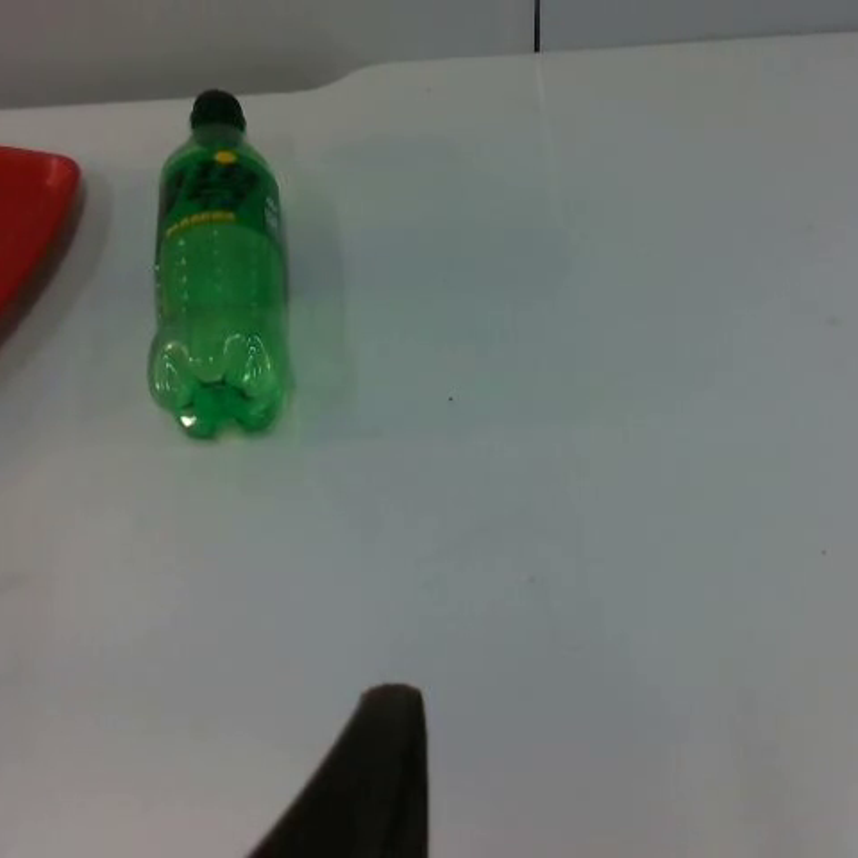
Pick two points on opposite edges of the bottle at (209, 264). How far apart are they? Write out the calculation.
Real span ≈ 6.1 cm
Opposite edges: (156, 264), (285, 264)
Span in pixels = 285 - 156 = 129 px
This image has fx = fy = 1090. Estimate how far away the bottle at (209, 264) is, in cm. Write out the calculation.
Distance from the camera = focal length · real span / span in pixels = 1090 · 6.1 / 129 = 51.5 cm
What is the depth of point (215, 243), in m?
0.53
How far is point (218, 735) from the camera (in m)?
0.42
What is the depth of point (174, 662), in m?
0.44
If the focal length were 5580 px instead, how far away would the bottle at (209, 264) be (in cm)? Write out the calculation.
Distance from the camera = focal length · real span / span in pixels = 5580 · 6.1 / 129 = 263.9 cm
